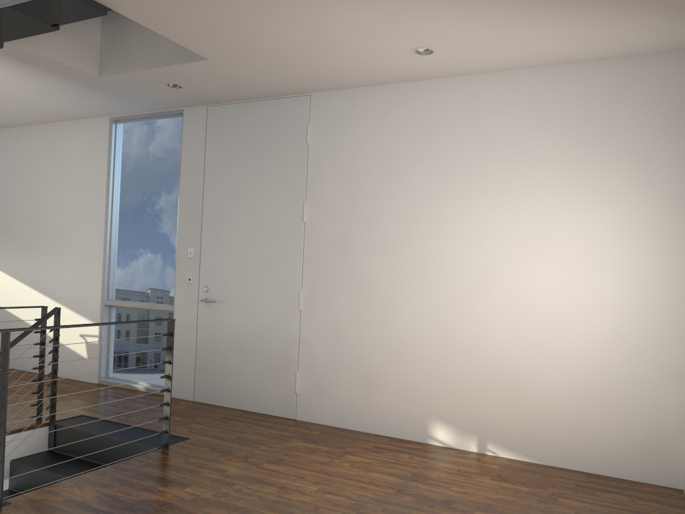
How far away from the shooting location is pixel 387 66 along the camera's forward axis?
342 cm

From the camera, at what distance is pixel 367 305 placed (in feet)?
12.3

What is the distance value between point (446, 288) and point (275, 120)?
1.69 meters

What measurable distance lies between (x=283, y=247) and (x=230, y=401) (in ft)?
3.85

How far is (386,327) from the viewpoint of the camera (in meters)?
3.70

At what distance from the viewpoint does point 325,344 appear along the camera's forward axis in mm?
3898

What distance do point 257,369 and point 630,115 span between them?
9.12 ft

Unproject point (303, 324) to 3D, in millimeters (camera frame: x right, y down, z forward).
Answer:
(-263, 351, 3980)

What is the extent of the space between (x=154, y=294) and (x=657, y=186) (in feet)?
11.7

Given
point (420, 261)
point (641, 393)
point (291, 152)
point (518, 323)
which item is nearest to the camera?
point (641, 393)

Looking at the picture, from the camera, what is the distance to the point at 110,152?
4.88 metres

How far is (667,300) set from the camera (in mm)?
2999

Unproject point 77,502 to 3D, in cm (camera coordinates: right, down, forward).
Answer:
(-109, 95, 245)

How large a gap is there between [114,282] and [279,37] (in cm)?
274

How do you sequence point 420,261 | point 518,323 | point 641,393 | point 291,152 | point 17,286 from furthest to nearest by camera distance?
point 17,286, point 291,152, point 420,261, point 518,323, point 641,393

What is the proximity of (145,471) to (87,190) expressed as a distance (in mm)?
2927

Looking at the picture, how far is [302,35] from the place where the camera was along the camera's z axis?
3021 millimetres

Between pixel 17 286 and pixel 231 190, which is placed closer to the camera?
pixel 231 190

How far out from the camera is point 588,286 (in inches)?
125

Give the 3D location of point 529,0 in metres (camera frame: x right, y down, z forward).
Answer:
(0.80, -1.16, 2.53)

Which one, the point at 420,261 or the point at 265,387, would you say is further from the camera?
the point at 265,387

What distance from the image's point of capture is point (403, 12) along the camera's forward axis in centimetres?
271

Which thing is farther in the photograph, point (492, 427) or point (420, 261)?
point (420, 261)
